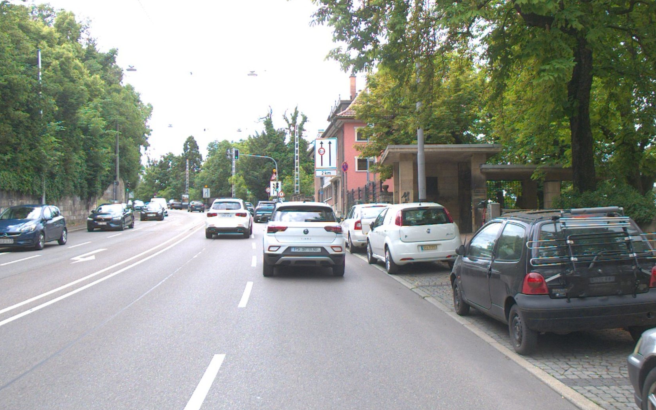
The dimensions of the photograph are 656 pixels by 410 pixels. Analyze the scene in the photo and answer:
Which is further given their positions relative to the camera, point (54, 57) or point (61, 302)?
point (54, 57)

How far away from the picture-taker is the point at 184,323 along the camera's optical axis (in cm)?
846

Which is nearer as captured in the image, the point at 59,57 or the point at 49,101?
the point at 49,101

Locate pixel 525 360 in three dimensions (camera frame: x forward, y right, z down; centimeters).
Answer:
(645, 201, 151)

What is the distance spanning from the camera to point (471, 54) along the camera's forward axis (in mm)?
17954

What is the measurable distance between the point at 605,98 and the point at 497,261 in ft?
36.2

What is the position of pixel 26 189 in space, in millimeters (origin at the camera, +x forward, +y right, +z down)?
(30314, -14268, -706)

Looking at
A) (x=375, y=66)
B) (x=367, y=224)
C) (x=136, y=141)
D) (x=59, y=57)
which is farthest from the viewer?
(x=136, y=141)

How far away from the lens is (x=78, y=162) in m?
37.0

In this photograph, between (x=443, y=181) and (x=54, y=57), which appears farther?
(x=54, y=57)

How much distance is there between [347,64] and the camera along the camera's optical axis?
42.4ft

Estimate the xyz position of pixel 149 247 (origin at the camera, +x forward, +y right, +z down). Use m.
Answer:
(22.56, -6.31, 1.42)

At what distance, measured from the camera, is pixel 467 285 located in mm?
8736

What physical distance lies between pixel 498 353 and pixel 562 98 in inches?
460

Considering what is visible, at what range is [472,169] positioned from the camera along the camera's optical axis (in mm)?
25326

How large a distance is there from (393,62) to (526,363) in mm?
9020

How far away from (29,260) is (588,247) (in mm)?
15473

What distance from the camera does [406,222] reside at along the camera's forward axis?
13.9m

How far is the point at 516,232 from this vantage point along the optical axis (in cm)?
698

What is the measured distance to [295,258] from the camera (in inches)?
494

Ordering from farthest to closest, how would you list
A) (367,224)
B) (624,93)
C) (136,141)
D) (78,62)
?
(136,141)
(78,62)
(367,224)
(624,93)

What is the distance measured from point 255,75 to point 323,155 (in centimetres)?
586

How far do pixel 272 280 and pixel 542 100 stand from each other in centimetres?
823
